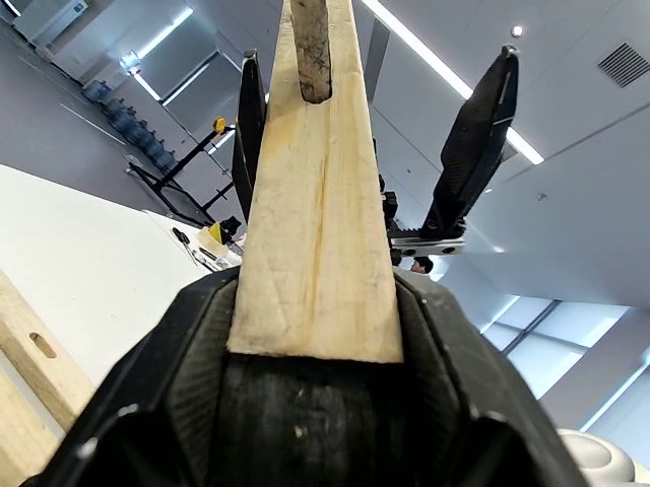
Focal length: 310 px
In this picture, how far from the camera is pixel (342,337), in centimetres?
Roughly 6.9 cm.
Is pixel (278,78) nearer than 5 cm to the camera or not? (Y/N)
N
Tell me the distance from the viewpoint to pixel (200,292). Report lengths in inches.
2.7 in from the camera.
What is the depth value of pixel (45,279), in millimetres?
Somewhere near 369 mm.
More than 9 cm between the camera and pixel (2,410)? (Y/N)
Y
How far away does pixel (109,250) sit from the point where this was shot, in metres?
It's 0.539 m away.
